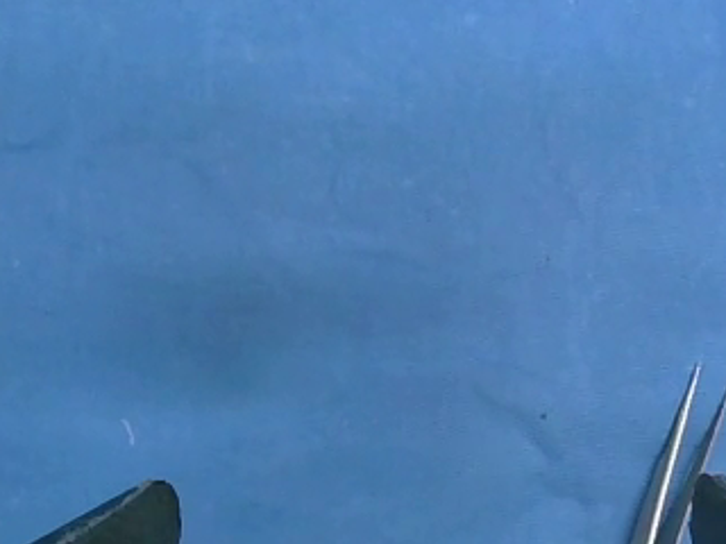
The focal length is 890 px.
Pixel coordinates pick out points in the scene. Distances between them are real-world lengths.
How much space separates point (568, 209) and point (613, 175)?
0.050 feet

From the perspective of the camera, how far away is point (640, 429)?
0.782 feet

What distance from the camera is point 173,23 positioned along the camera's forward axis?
0.21 meters

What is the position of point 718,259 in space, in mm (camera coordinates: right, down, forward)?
(97, -4, 233)

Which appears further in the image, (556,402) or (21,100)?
(556,402)

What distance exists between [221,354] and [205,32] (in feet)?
0.24

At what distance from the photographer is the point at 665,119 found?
226 mm

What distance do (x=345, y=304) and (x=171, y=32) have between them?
0.07 metres

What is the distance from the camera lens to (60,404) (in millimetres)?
216

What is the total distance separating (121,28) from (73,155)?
1.17 inches

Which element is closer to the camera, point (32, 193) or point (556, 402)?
point (32, 193)

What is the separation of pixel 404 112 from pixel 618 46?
58 mm

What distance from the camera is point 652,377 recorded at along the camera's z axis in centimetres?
23.6

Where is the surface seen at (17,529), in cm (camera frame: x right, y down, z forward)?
(-8.3, 6.3, 22.2)

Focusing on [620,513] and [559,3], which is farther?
[620,513]

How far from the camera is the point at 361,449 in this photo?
0.750 ft

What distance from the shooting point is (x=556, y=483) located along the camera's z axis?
0.24 metres

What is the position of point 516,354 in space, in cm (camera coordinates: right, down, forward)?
(4.0, 2.2, 22.9)

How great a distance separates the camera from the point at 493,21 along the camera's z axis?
217mm

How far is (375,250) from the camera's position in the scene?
0.722ft

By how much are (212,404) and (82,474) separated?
0.04 metres
